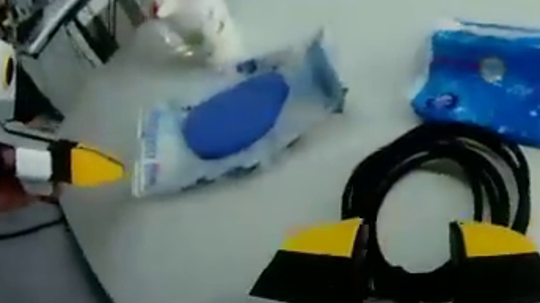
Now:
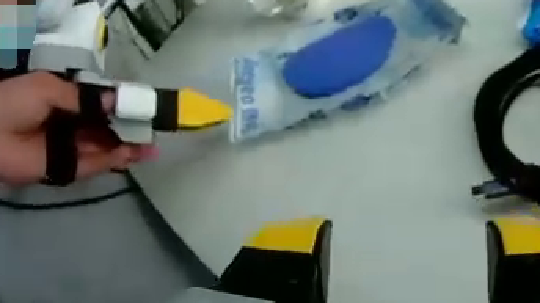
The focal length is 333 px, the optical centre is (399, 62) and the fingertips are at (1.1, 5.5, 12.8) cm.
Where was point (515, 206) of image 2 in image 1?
out of view
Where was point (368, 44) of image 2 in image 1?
[259, 105]
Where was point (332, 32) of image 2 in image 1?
[231, 86]
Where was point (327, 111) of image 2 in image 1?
[213, 177]
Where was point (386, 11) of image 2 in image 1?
[282, 68]
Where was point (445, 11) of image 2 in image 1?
[329, 77]
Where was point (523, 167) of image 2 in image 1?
[388, 268]
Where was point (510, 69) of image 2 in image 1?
[389, 152]
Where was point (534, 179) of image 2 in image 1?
[394, 284]
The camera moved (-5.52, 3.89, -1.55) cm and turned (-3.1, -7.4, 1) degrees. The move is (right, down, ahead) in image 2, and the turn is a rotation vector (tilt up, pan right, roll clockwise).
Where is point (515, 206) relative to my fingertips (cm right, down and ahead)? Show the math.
Same point in image 1: out of view, so can't triangulate
Depth ≈ 16.8 cm
Right of the camera ≈ 6.6 cm
Down from the camera ≈ 8.1 cm
Offset = (right, down, depth) - fingertips = (6.6, 8.1, 16.8) - (1.1, 5.5, 12.8) = (5.5, 2.6, 4.0) cm
Between the fingers? no
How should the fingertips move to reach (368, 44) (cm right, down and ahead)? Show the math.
Same point in image 1: (259, 105)
Lens distortion: too large to triangulate
Depth ≈ 28.9 cm
Right of the camera = (x - centre x) × depth / focal length = (368 - 399) × 28.9 / 333 = -2.7 cm
Down from the camera = (y - centre y) × depth / focal length = (44 - 62) × 28.9 / 333 = -1.6 cm
Offset = (right, down, depth) - fingertips = (-2.7, -1.6, 28.9) - (1.1, 5.5, 12.8) = (-3.8, -7.1, 16.1) cm
Between the fingers? no
